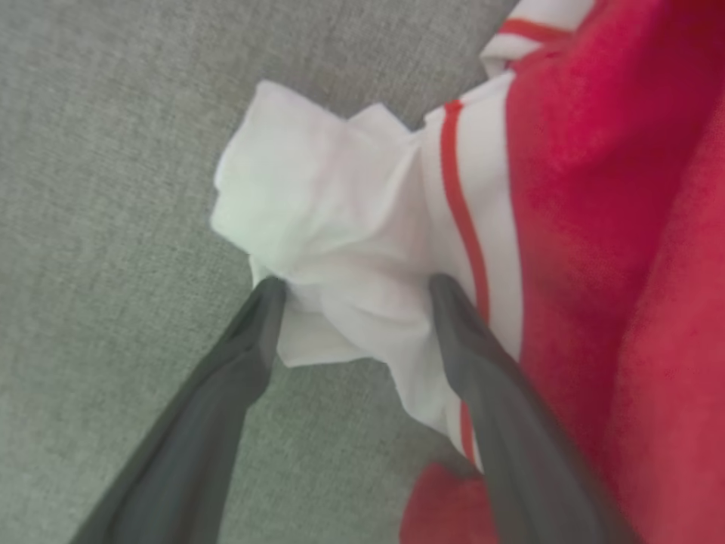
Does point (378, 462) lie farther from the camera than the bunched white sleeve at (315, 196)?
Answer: Yes
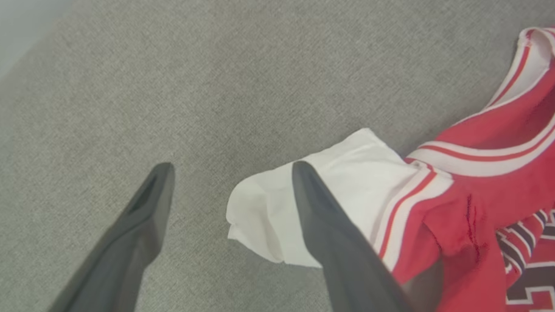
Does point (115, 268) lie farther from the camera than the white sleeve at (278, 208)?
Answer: No
